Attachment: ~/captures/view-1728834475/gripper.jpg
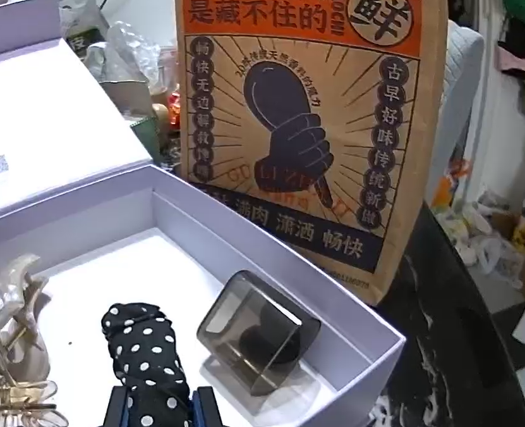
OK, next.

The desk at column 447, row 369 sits 8in from the camera.
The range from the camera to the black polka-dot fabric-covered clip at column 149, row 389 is 4in.
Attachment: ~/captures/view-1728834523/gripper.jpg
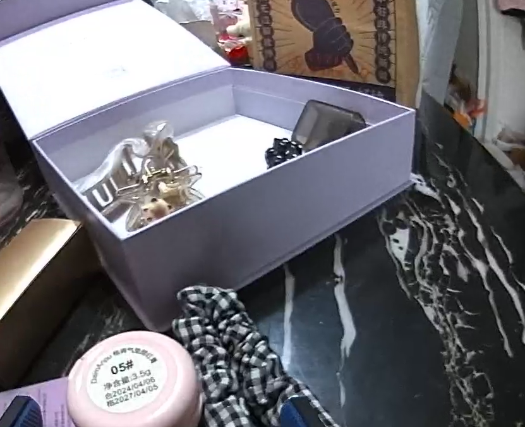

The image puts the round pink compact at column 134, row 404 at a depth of 4in.
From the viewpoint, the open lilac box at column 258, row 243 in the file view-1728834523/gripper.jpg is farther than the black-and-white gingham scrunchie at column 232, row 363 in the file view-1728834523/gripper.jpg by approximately 2in.
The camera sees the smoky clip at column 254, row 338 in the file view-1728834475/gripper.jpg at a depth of 7in.
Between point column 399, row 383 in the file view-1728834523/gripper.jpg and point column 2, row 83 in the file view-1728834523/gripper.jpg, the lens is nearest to point column 399, row 383 in the file view-1728834523/gripper.jpg.
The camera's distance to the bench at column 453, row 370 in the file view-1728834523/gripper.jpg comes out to 6in.
